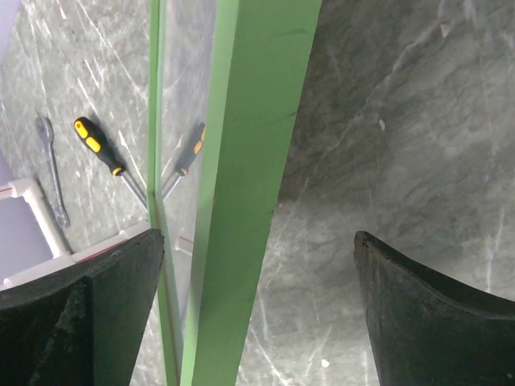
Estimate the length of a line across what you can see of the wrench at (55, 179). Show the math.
Actual size ≈ 22.3 cm
Edges: (42, 117), (65, 227)
Size in the image = √((65 - 42)² + (227 - 117)²) = 112 px
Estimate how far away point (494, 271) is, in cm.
24.7
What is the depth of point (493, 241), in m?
0.24
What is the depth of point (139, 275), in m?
0.12
